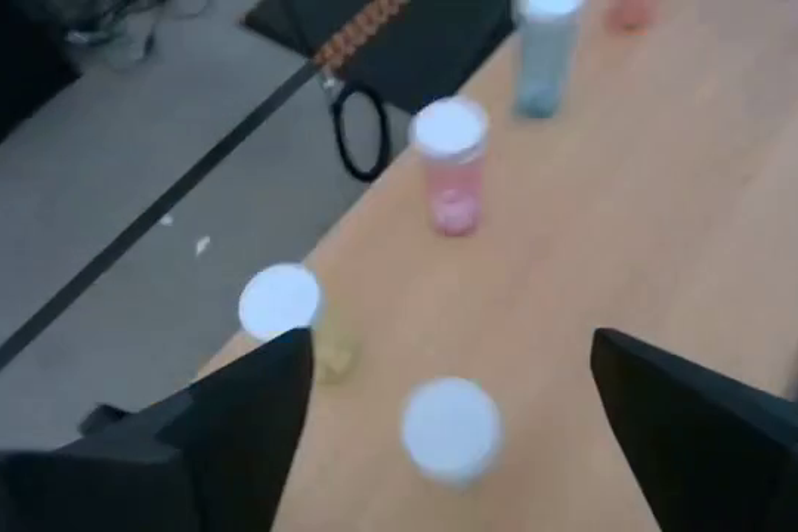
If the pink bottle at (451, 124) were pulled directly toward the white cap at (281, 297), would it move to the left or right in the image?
left
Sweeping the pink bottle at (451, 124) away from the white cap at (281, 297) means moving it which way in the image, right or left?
right
